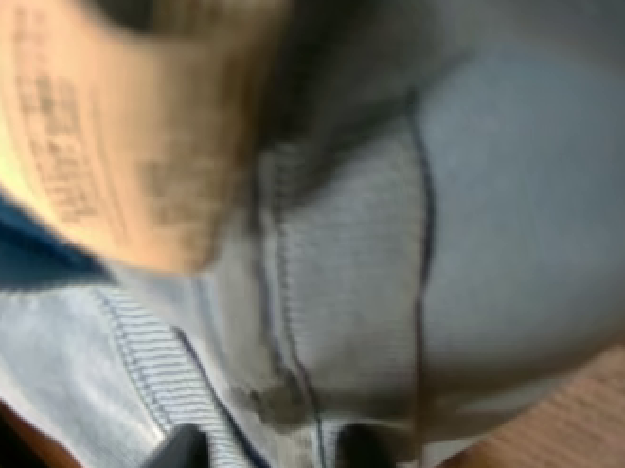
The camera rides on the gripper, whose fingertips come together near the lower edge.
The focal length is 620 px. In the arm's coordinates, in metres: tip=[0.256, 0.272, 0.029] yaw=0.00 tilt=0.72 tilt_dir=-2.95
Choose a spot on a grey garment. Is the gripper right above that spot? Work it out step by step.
Grey garment: pixel (571, 95)
Spot straight below the gripper: (294, 432)
Offset right in the picture ~ 0.024 m
Offset up in the picture ~ 0.057 m
Picture right, in the arm's axes = (cos(yaw), sin(yaw)) = (cos(0.00), sin(0.00)) = (1.000, 0.000)
Picture up, in the arm's axes = (-sin(yaw), cos(yaw)) = (0.000, 1.000)
Move = offset right * picture right + offset up * picture up = 0.024 * (1.000, 0.000) + 0.057 * (0.000, 1.000) = (0.024, 0.057) m
Target = tip + move = (0.256, 0.272) + (0.024, 0.057) = (0.280, 0.329) m
Distance to move = sqrt(0.024**2 + 0.057**2) = 0.062 m
Lined up (within 0.02 m)? 0.062 >= 0.02, so no
